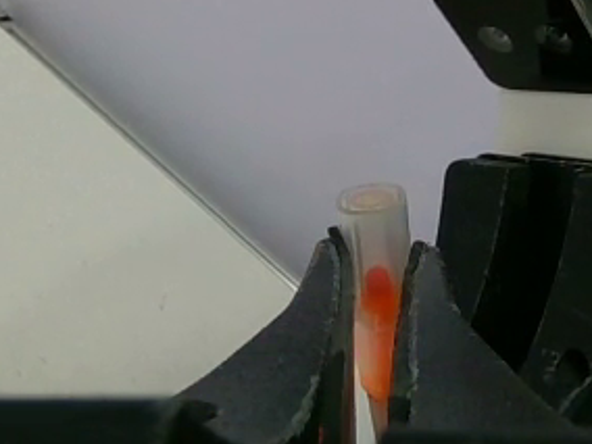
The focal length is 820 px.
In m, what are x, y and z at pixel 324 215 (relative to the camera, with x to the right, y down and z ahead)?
(0.028, -0.006, 0.781)

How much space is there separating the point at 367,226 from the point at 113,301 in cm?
51.6

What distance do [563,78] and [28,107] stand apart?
0.632 m

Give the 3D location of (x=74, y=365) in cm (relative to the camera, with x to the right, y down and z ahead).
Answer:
(-14.3, 9.4, 57.2)

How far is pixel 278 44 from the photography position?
0.748m

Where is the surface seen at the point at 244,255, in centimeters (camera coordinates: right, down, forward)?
(-4.3, 2.9, 74.9)

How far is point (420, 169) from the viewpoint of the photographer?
720 mm

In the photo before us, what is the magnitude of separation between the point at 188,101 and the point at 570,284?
2.210 feet

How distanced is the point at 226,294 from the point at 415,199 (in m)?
0.186

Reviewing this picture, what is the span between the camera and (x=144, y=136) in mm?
848

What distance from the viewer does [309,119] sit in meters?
0.757

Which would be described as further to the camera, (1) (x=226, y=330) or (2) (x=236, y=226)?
(2) (x=236, y=226)

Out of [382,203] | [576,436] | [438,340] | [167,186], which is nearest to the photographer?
[576,436]

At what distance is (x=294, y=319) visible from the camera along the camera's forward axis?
0.349 ft

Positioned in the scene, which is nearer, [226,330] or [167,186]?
[226,330]

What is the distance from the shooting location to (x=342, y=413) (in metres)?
0.082

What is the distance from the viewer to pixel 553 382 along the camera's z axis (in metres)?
0.168

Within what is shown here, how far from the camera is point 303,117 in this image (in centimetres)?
75.9

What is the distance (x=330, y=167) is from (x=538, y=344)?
1.945 ft

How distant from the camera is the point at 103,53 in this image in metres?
0.842

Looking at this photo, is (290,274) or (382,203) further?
(290,274)

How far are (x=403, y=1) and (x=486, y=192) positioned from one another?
1.706 ft

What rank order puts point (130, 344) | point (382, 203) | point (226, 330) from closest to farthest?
point (382, 203) → point (130, 344) → point (226, 330)
